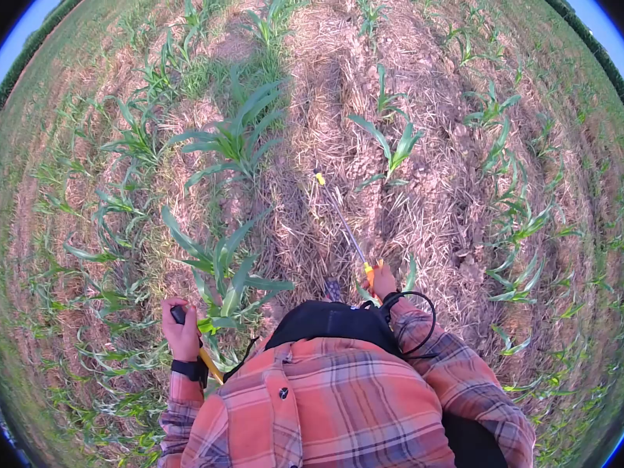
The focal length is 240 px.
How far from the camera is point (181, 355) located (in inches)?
12.73

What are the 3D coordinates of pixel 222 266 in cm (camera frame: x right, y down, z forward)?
(-34.0, 12.3, 86.3)

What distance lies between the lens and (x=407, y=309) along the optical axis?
0.448 metres

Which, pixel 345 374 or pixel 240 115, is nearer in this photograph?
pixel 345 374

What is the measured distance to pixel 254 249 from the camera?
1.243 m

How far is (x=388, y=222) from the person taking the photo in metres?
1.259

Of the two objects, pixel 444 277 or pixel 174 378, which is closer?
pixel 174 378

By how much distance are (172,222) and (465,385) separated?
957 mm

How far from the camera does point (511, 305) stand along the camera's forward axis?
1.082m

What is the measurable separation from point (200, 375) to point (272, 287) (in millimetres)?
591

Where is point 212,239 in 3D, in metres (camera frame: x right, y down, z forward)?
(-0.532, 0.029, 1.201)

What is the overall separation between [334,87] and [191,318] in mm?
1530

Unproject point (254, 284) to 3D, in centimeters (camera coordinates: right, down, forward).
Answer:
(-22.9, 19.8, 92.0)

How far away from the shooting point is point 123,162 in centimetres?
120.2

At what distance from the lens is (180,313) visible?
34.7 cm

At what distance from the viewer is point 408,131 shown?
1031 millimetres

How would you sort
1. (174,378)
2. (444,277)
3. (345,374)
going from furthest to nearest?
1. (444,277)
2. (174,378)
3. (345,374)

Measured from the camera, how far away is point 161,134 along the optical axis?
133.1 centimetres

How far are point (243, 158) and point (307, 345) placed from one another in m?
1.054

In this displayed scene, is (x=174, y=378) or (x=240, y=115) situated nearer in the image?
(x=174, y=378)

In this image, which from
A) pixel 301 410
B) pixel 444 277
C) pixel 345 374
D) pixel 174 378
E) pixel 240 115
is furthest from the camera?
pixel 444 277

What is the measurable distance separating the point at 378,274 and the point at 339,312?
0.243 m

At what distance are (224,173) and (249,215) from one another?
0.930 feet
